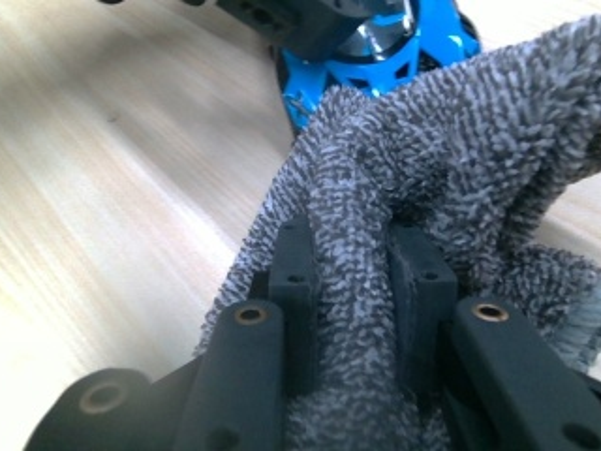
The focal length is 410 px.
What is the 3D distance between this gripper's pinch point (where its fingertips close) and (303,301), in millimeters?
45

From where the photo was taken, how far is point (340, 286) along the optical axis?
0.248 ft

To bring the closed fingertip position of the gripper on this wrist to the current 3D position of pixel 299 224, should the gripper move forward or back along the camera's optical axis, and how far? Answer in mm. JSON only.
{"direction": "back", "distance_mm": 19}

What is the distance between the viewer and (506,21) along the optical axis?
161 millimetres

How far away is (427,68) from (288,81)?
0.04 m

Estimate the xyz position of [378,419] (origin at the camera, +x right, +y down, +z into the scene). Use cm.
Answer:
(1.3, 3.2, 6.6)

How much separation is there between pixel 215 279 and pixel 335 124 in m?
0.07

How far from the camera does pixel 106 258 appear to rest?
14.7 centimetres

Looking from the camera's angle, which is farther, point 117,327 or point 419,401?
point 117,327

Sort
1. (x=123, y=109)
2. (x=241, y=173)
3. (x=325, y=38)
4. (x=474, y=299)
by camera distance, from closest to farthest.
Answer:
1. (x=474, y=299)
2. (x=325, y=38)
3. (x=241, y=173)
4. (x=123, y=109)

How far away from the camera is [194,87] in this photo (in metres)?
0.18

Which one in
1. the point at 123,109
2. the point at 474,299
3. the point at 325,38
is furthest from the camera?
the point at 123,109

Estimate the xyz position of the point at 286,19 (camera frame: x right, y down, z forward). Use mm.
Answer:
(-4, -60, 119)

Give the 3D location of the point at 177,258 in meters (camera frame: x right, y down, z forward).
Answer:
(-0.042, 0.011, 0.141)

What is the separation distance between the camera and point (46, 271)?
149 mm

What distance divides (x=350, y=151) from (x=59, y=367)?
0.12m

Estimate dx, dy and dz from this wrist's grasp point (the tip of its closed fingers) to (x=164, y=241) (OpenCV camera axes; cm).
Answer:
(-5.9, -0.1, 3.3)

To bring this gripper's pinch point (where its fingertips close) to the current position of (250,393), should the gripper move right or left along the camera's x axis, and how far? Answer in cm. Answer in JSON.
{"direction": "left", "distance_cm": 1.7}

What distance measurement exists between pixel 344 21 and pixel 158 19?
0.420ft

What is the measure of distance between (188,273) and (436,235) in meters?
0.09

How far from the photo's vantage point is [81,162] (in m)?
0.17

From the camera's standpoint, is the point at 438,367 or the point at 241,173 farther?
the point at 241,173

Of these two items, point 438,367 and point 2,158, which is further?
point 2,158

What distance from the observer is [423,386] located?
72 millimetres

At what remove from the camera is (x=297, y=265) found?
75mm

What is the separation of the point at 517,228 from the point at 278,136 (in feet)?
0.31

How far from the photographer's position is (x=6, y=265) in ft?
0.51
